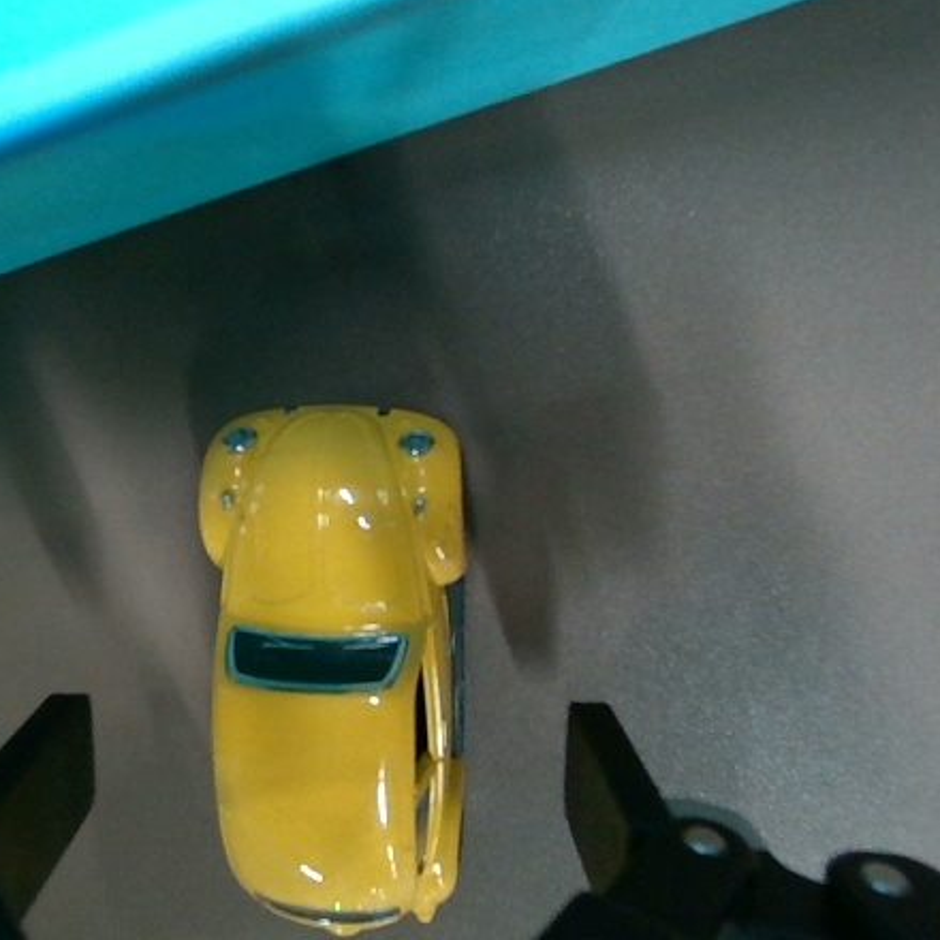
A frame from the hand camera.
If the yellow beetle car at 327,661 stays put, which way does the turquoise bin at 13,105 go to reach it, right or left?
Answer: right
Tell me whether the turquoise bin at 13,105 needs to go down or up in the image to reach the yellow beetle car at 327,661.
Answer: down
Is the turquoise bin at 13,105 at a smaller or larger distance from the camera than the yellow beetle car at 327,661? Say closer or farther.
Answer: closer
